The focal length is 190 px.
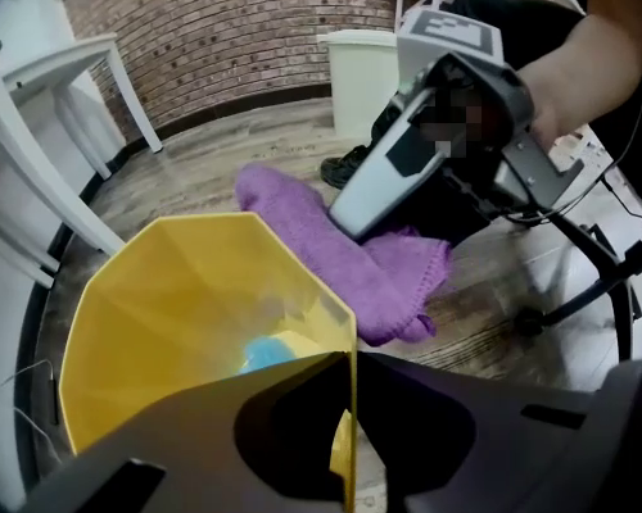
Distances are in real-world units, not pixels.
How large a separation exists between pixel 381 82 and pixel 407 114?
77.6 centimetres

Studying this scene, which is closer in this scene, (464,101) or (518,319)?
(464,101)

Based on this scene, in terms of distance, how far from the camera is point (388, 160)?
0.089 m

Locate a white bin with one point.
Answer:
[365, 66]

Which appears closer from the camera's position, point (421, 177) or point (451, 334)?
point (421, 177)

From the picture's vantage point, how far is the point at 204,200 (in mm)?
610

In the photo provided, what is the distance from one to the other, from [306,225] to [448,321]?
0.375 metres

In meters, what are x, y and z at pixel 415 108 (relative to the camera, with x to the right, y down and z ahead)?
(0.048, -0.080, 0.080)

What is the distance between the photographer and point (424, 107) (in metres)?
0.080

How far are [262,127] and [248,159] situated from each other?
1.081ft

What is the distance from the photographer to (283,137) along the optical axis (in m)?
0.795

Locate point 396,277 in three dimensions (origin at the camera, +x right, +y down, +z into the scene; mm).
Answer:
(39, 11, 96)

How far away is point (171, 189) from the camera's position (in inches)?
27.12

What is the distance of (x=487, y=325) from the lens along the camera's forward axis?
12.17 inches

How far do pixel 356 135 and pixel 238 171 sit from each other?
513 millimetres

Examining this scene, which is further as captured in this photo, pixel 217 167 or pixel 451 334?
pixel 217 167

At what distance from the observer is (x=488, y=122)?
0.072 m

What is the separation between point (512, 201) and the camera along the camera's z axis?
0.085m

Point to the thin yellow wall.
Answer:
(179,309)
